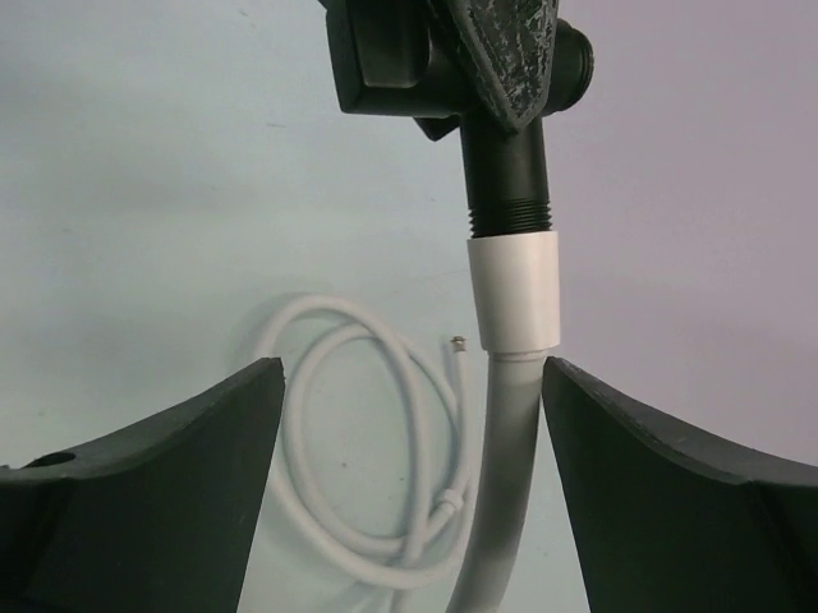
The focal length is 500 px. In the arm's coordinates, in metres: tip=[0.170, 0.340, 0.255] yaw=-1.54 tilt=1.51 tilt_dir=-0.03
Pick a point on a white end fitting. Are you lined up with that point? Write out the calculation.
White end fitting: at (515, 267)
Spot straight below the gripper: (410, 366)
Error right in the picture ≈ -0.010 m (measured parallel to the ground, though from here the point appears right of the landing spot)
Error up in the picture ≈ 0.004 m
Picture right, in the arm's axes = (cos(yaw), sin(yaw)) = (cos(-1.54), sin(-1.54)) = (0.031, -1.000)
Picture up, in the arm's axes = (-sin(yaw), cos(yaw)) = (1.000, 0.031)
Move = error right × picture right + error up × picture up = -0.010 × (0.031, -1.000) + 0.004 × (1.000, 0.031) = (0.004, 0.010) m
Goal = tip + move = (0.170, 0.340) + (0.004, 0.010) = (0.174, 0.350) m
Distance to move = √(0.004² + 0.010²) = 0.011 m
Lined up (within 0.02 m)? 0.011 < 0.02, so yes
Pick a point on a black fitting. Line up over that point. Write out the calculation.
Black fitting: at (506, 178)
Spot straight below the gripper: (410, 366)
Error right in the picture ≈ -0.021 m (measured parallel to the ground, though from here the point appears right of the landing spot)
Error up in the picture ≈ 0.020 m
Picture right, in the arm's axes = (cos(yaw), sin(yaw)) = (cos(-1.54), sin(-1.54)) = (0.031, -1.000)
Picture up, in the arm's axes = (-sin(yaw), cos(yaw)) = (1.000, 0.031)
Move = error right × picture right + error up × picture up = -0.021 × (0.031, -1.000) + 0.020 × (1.000, 0.031) = (0.019, 0.022) m
Goal = tip + move = (0.170, 0.340) + (0.019, 0.022) = (0.189, 0.362) m
Distance to move = √(0.019² + 0.022²) = 0.029 m
Lined up before the move (within 0.02 m)? 0.029 ≥ 0.02, so no
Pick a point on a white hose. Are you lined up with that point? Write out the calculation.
White hose: at (345, 545)
Spot straight below the gripper: (410, 366)
Error right in the picture ≈ 0.161 m (measured parallel to the ground, though from here the point appears left of the landing spot)
Error up in the picture ≈ -0.004 m
Picture right, in the arm's axes = (cos(yaw), sin(yaw)) = (cos(-1.54), sin(-1.54)) = (0.031, -1.000)
Picture up, in the arm's axes = (-sin(yaw), cos(yaw)) = (1.000, 0.031)
Move = error right × picture right + error up × picture up = 0.161 × (0.031, -1.000) + (-0.004) × (1.000, 0.031) = (0.001, -0.161) m
Goal = tip + move = (0.170, 0.340) + (0.001, -0.161) = (0.171, 0.179) m
Distance to move = √(0.001² + (-0.161)²) = 0.161 m
Lined up (within 0.02 m)? 0.161 ≥ 0.02, so no
